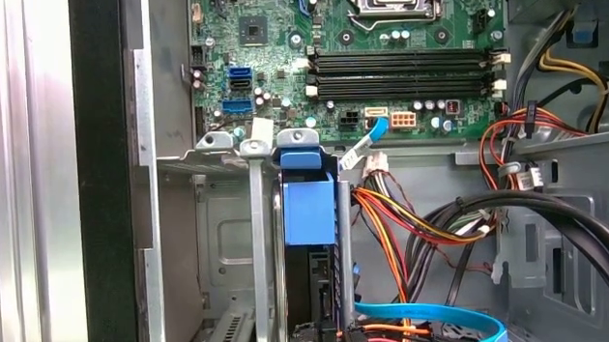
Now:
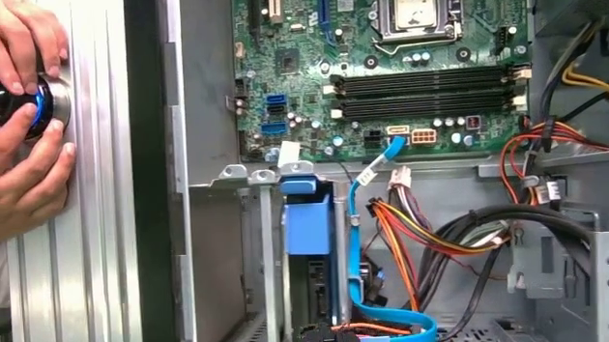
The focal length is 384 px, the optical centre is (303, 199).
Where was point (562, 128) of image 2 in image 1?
[542, 114]
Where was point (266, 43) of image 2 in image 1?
[228, 8]
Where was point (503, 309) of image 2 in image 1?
[476, 301]
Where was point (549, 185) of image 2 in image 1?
[533, 171]
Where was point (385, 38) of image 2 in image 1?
[362, 12]
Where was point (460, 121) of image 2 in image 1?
[440, 104]
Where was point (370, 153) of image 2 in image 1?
[345, 136]
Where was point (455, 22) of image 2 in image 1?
[434, 1]
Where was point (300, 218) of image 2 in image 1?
[301, 199]
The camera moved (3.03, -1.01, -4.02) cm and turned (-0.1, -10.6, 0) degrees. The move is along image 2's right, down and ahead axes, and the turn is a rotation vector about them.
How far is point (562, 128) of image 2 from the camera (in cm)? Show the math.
In image 1: (542, 114)
Lens distortion: small
Corrected for the turn = (542, 114) rotated by (0.1, 10.6, 0) degrees = (655, 100)
Shift in x = 655 − 562 = 93 px
Pixels from centre = 655 − 303 = 352 px
Depth = (focal length × move right − pixels from centre × move ahead) / shift = (384 × 3.03 − 352 × (-4.02)) / 93 = (1163.52 − (-1415.04)) / 93 = 2578.56 / 93 = 27.7 cm
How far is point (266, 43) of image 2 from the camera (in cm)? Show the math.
In image 1: (228, 8)
Lens distortion: small
Corrected for the turn = (228, 8) rotated by (0.1, 10.6, 0) degrees = (300, 11)
Shift in x = 300 − 266 = 34 px
Pixels from centre = 300 − 303 = -3 px
Depth = (focal length × move right − pixels from centre × move ahead) / shift = (384 × 3.03 − (-3) × (-4.02)) / 34 = (1163.52 − 12.06) / 34 = 1151.46 / 34 = 33.9 cm
